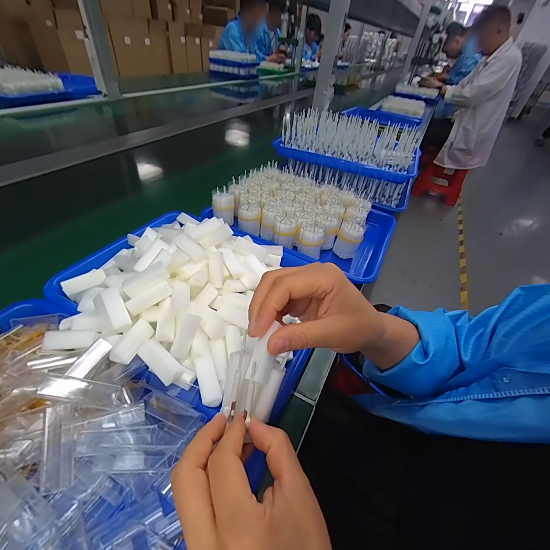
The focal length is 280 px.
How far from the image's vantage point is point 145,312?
287 millimetres

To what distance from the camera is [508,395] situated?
0.21 metres

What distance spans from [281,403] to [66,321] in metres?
0.24

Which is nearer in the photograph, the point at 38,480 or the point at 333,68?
the point at 38,480

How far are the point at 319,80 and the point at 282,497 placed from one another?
0.96 meters

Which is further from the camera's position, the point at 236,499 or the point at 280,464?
the point at 280,464

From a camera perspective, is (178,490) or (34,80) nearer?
(178,490)

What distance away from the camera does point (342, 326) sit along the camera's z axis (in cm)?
21.1

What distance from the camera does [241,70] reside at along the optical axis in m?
2.07

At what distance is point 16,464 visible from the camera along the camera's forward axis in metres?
0.20

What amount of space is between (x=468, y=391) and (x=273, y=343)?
19.6 centimetres

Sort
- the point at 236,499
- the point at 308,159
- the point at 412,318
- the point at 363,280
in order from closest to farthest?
the point at 236,499 → the point at 412,318 → the point at 363,280 → the point at 308,159

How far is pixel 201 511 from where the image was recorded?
145mm

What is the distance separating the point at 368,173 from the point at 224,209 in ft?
1.07

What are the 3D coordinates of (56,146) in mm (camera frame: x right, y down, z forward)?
(-911, -536, 1147)

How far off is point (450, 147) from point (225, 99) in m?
1.82

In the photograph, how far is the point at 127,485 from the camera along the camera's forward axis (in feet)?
0.71

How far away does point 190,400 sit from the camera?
0.847 ft

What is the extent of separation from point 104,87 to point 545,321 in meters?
1.60

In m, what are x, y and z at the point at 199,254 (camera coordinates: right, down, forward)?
(-0.094, -0.026, 0.342)

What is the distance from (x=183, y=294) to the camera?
0.30 meters

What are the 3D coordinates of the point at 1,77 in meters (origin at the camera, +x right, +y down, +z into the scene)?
(-0.988, -0.714, 0.994)

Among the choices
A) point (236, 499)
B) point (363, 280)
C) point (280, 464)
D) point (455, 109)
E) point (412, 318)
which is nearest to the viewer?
point (236, 499)
